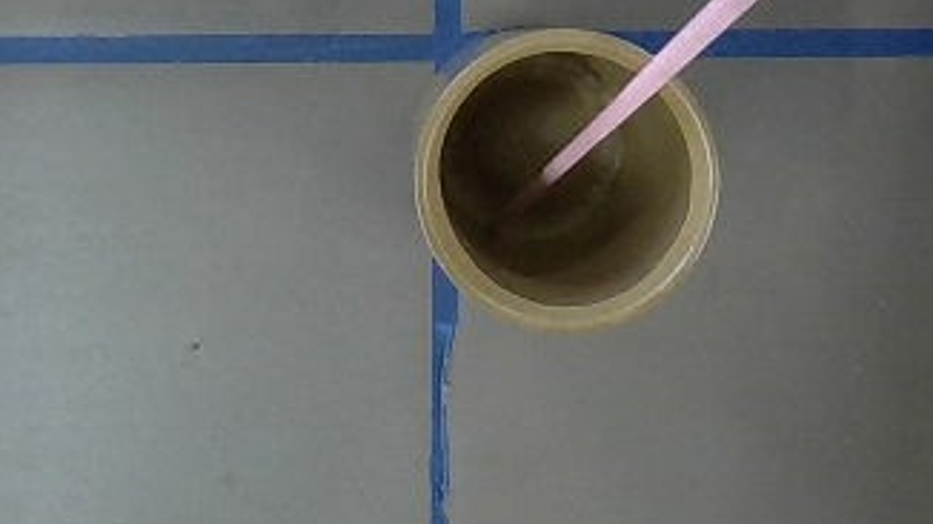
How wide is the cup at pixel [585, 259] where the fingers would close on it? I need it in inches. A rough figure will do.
3 in, roughly.
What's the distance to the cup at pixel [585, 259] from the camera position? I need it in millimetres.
Estimated at 435 mm.
